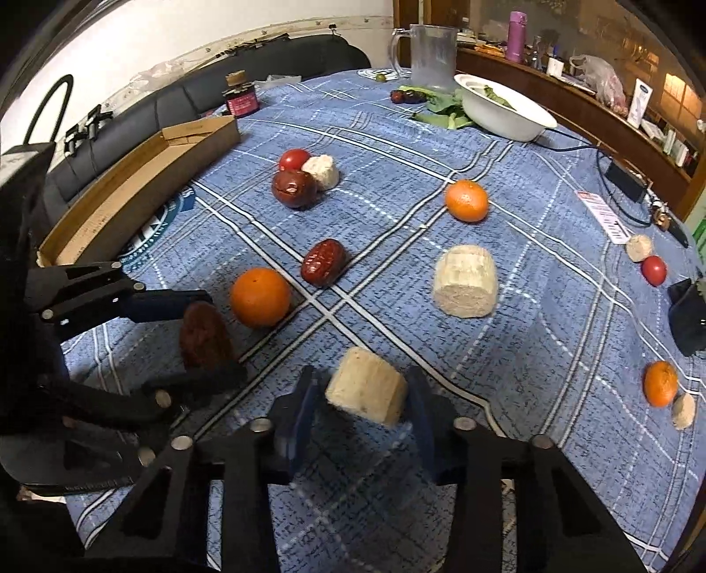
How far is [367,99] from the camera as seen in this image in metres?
0.355

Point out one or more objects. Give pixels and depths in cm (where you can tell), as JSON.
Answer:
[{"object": "cardboard tray", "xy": [133, 185]}, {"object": "white cut chunk", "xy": [366, 390], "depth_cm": 9.9}]

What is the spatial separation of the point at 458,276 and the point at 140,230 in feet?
0.980

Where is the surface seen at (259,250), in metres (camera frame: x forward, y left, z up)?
(0.179, 0.070, 0.037)

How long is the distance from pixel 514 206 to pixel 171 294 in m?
0.262

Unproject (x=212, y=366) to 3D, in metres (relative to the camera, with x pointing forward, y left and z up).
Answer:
(0.114, 0.070, -0.030)

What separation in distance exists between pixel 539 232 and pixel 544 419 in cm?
14.7

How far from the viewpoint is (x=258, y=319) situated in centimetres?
13.3

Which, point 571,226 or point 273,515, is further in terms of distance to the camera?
point 571,226

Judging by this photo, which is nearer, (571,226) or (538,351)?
(538,351)

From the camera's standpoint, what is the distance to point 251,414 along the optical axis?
120mm

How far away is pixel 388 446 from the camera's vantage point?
0.362 feet

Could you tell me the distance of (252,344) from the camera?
14.2cm

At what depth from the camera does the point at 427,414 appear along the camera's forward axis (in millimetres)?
85

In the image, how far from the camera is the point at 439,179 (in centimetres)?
21.4

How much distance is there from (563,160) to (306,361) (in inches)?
15.53

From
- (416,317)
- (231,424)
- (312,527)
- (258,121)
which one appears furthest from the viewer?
(258,121)

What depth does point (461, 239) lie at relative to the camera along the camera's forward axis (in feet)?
0.581
